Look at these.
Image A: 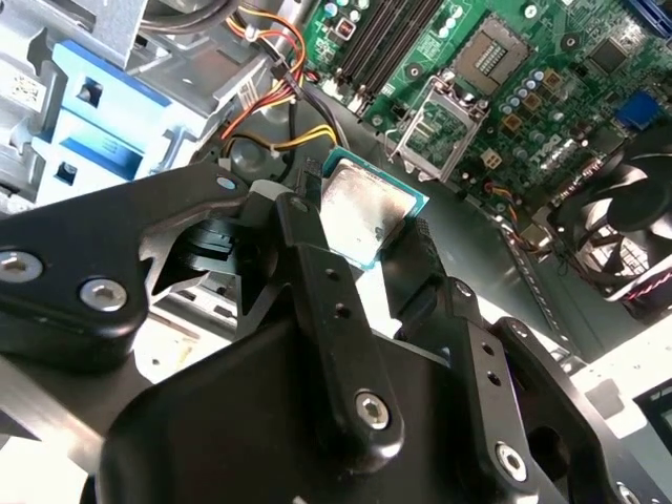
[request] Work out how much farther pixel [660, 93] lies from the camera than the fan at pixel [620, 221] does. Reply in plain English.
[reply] That's about 4.7 cm.
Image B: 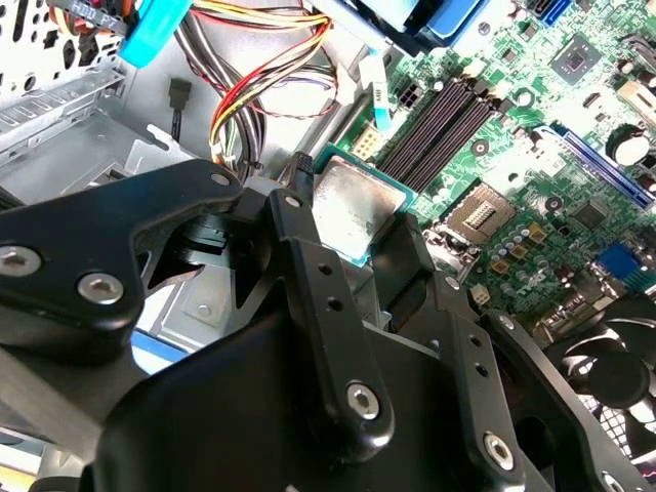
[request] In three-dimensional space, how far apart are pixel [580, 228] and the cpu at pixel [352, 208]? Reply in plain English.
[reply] Somewhere around 24.1 cm.
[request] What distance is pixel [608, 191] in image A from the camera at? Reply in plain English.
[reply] That's 27.2 cm.
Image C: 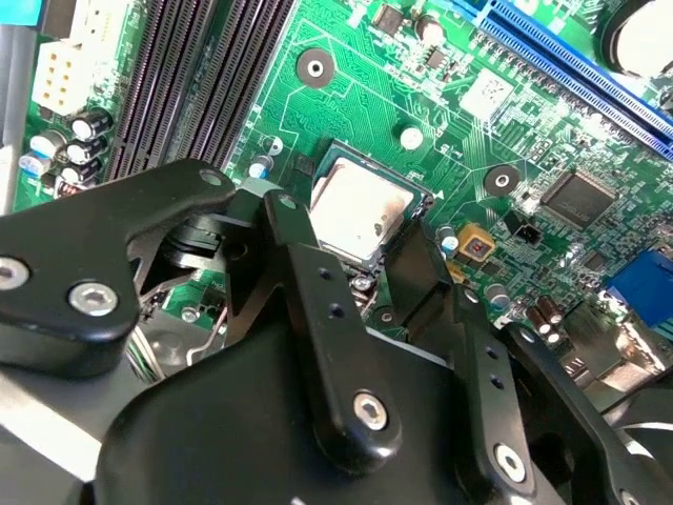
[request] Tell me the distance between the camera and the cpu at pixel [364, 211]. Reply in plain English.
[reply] Looks like 15.0 cm.
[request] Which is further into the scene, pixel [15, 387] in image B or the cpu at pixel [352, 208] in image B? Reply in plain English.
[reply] Farther: the cpu at pixel [352, 208] in image B
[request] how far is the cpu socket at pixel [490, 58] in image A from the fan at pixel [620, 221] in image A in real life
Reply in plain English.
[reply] Looks like 13.8 cm.
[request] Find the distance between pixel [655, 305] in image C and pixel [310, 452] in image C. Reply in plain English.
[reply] It's about 14.6 cm.
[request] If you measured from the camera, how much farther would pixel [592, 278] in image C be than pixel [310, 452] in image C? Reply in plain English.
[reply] Pixel [592, 278] in image C sits 10.7 cm further back.
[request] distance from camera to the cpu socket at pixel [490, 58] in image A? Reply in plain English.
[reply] The camera is 28.8 cm from the cpu socket at pixel [490, 58] in image A.
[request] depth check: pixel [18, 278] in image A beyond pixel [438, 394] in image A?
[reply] No.
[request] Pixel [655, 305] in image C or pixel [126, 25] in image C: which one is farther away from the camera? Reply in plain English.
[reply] That would be pixel [655, 305] in image C.
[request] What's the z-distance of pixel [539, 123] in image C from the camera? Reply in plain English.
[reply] Around 13.6 cm.
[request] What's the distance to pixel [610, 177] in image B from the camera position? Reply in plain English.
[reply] Close to 27.0 cm.
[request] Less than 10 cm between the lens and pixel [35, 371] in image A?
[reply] Yes.
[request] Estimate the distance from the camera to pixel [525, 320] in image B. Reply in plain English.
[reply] Its depth is about 35.3 cm.
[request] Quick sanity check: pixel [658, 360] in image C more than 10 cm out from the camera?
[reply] Yes.
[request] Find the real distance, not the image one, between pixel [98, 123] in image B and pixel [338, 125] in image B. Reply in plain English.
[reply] That's roughly 16.1 cm.
